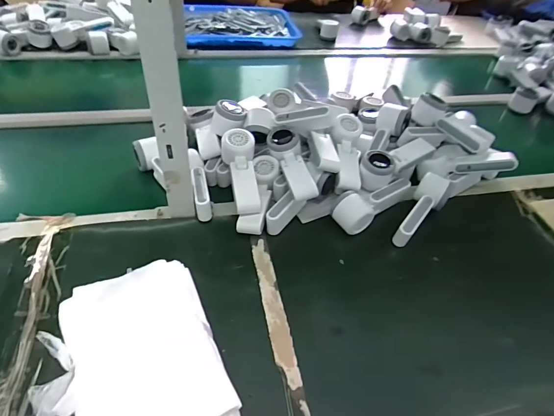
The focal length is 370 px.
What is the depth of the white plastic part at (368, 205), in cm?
64.8
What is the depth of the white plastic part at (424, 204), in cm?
63.2
